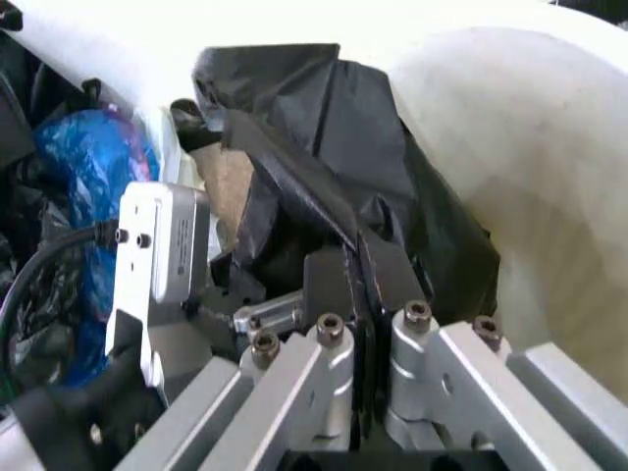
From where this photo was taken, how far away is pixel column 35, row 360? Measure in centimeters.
48.5 centimeters.
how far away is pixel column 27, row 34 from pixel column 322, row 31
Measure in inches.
Roughly 19.5 inches.
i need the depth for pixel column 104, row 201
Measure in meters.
Estimated at 0.532 meters.
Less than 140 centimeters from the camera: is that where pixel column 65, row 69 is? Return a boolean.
True
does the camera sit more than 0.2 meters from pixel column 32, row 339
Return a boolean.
True
